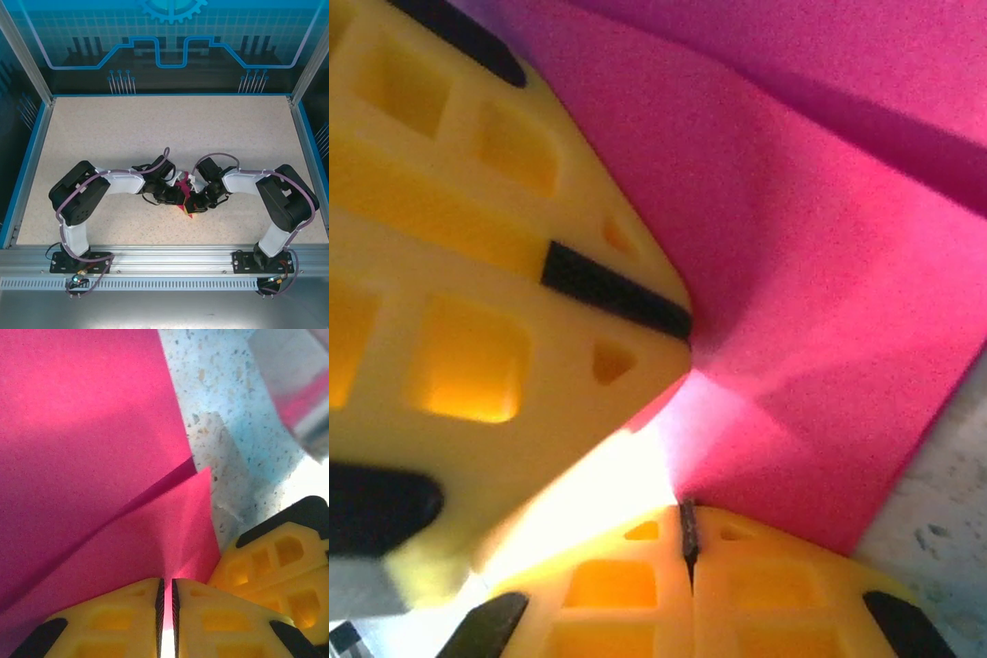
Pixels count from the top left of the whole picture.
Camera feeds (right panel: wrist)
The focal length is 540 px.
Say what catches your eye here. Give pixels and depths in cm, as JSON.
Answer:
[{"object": "paper", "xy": [836, 304], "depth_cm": 5.8}]

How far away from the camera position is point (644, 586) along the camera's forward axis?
0.232 feet

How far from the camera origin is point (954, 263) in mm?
49

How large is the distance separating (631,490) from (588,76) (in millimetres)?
72

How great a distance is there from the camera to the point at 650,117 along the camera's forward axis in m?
0.06

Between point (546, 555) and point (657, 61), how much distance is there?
13.1 cm

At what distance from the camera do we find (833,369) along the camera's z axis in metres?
0.06

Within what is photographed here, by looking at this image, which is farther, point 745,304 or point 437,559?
point 745,304

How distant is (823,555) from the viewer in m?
0.07

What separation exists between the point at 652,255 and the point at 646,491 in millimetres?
50

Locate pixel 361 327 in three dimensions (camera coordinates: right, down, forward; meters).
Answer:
(-0.024, 0.000, 0.044)

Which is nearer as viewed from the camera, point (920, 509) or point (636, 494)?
point (920, 509)

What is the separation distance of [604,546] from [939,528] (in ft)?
0.14

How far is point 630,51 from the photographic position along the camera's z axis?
62mm

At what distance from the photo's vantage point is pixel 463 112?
56mm

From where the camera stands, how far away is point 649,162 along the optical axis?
66 millimetres

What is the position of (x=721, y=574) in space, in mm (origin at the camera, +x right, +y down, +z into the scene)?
(8, 31, 66)

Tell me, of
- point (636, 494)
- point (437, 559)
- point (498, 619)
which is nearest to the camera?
point (437, 559)
